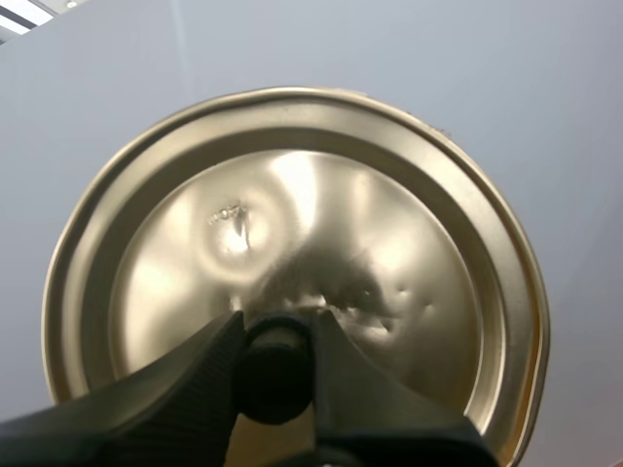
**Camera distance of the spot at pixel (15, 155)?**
18.0 inches

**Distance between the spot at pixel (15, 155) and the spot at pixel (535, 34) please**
24.5 inches

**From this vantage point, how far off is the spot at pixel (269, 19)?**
17.0 inches

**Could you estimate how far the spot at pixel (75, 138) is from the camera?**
17.8 inches

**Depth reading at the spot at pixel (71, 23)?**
17.4 inches

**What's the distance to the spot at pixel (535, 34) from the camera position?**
16.1 inches

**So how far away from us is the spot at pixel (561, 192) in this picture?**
16.5 inches

